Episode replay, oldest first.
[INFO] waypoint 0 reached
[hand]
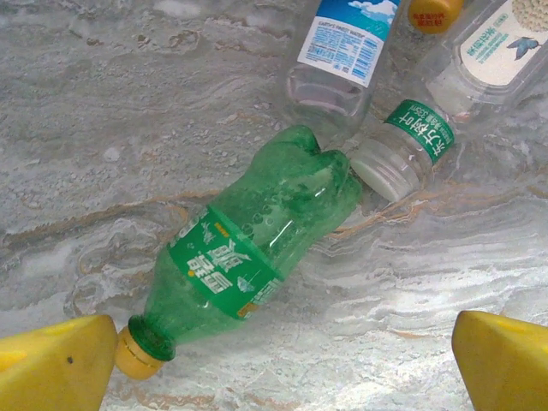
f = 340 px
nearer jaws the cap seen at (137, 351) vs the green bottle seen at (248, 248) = The green bottle
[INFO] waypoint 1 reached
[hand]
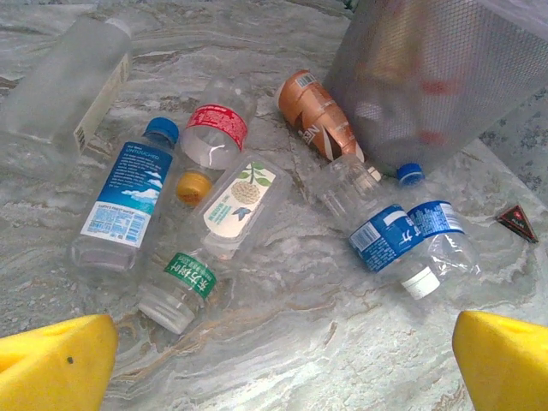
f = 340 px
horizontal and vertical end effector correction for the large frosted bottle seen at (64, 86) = 194mm to the left; 41mm up
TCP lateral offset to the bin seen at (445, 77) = 160mm to the right
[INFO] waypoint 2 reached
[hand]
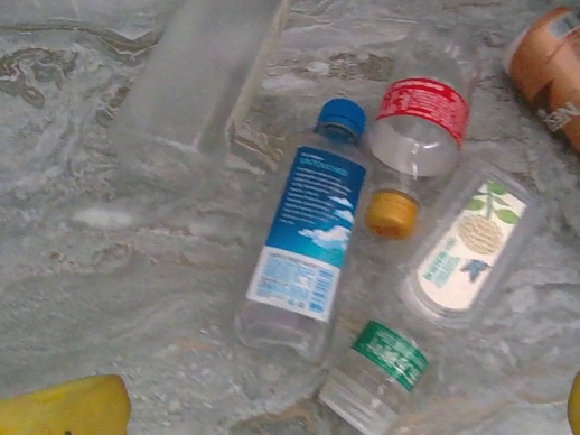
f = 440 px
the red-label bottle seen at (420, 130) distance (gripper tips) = 198mm
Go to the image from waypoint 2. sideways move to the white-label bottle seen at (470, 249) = 66mm to the right
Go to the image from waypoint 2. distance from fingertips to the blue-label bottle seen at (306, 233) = 137mm
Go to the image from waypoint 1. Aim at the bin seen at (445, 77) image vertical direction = Up
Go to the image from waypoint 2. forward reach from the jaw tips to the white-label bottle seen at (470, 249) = 137mm
